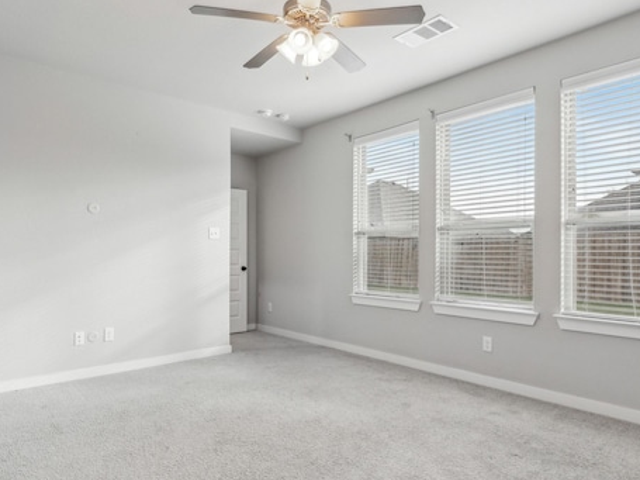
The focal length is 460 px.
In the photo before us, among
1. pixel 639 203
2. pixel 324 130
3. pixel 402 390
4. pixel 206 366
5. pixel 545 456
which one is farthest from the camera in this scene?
pixel 324 130

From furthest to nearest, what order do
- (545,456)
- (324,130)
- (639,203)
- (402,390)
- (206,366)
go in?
(324,130) → (206,366) → (402,390) → (639,203) → (545,456)

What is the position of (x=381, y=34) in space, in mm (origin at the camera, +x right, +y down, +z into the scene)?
(448, -1498, 3384)

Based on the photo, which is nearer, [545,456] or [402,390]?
[545,456]

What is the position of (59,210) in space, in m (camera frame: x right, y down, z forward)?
(-2.31, -0.26, 3.99)

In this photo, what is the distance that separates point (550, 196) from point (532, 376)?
4.66 ft

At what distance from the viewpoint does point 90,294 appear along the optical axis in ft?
13.6

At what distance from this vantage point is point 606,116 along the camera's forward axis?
333 centimetres

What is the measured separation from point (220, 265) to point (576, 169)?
140 inches

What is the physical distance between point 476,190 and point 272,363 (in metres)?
2.59

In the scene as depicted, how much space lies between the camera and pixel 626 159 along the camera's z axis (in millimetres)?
3217

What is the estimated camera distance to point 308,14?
2498 millimetres

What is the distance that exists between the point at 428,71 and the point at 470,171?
96 centimetres

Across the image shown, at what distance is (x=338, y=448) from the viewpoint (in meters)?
2.65

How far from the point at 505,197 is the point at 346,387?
6.84ft

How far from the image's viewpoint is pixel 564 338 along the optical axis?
347cm

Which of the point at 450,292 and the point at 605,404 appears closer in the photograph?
the point at 605,404

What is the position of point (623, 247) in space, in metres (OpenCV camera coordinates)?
(2.11, 0.05, 3.24)

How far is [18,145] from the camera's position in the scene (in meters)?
3.78

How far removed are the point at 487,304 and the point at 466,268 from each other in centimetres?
38

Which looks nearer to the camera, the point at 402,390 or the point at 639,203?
the point at 639,203

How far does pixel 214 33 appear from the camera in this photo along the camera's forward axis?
3331mm

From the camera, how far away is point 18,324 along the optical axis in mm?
3730
